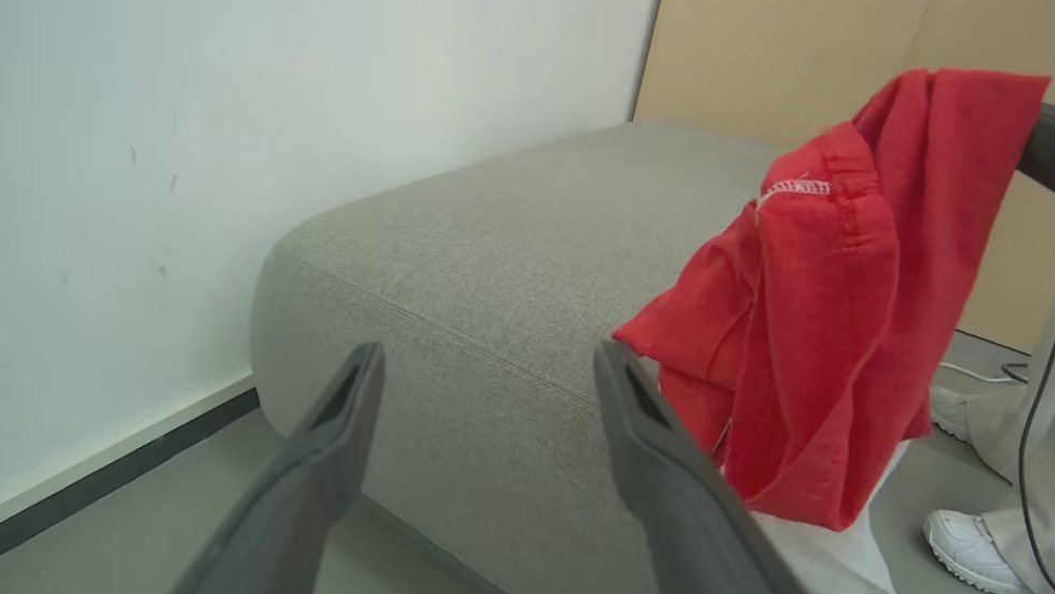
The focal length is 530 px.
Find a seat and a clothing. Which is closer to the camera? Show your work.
Seat: pixel (462, 251), depth ≈ 49.0 cm
Clothing: pixel (832, 295), depth ≈ 20.5 cm
Comparison: 20.5 < 49.0
Closer to the camera: clothing
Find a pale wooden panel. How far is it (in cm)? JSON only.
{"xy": [821, 12], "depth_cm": 99.2}
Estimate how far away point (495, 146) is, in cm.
99.7
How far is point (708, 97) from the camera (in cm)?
116.3
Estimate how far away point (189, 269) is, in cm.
58.9
